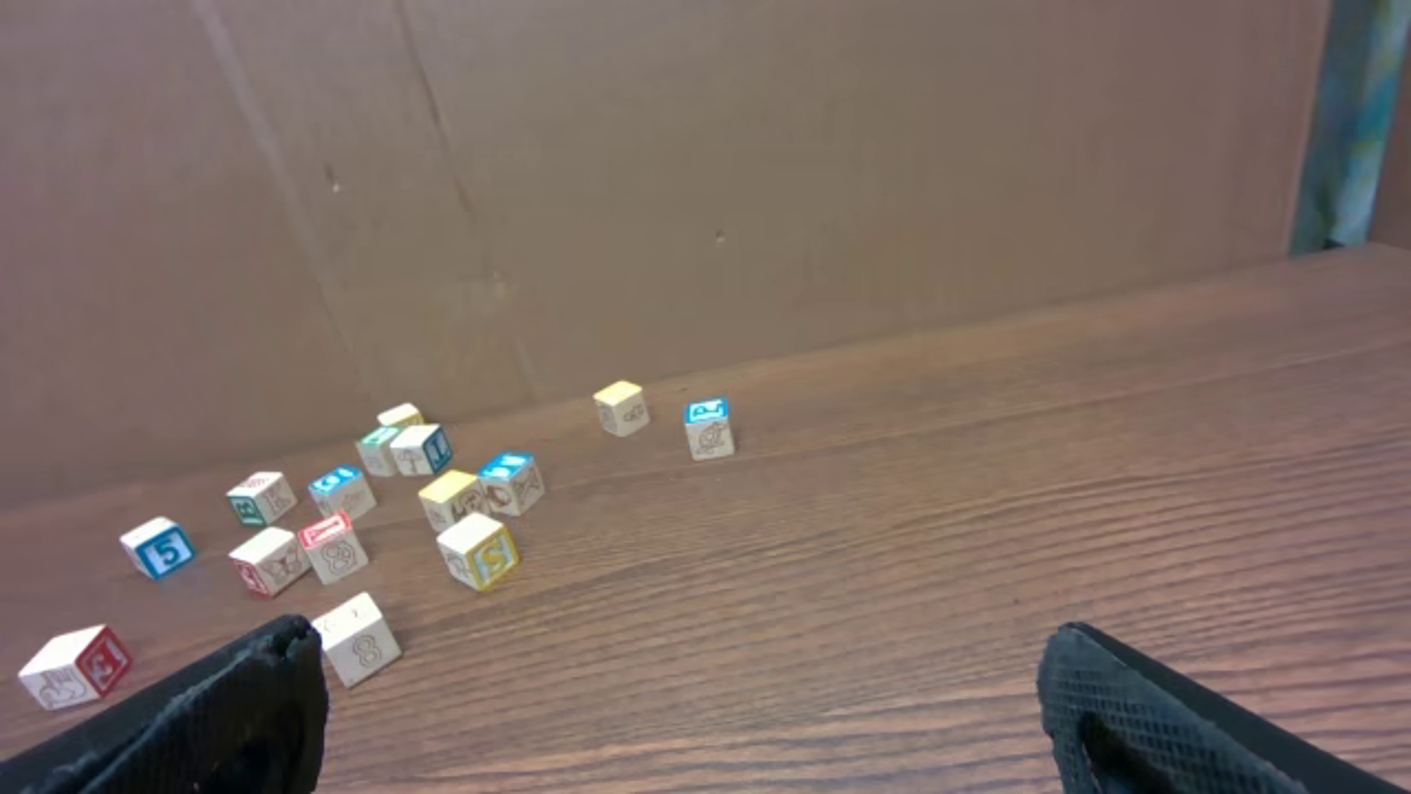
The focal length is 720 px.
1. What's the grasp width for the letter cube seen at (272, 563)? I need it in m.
Around 0.040 m.
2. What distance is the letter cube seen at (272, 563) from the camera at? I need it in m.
Around 0.449 m.
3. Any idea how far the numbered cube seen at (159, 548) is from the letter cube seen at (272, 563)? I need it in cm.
Around 13.1 cm.
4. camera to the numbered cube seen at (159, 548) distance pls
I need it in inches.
Around 20.0 in.
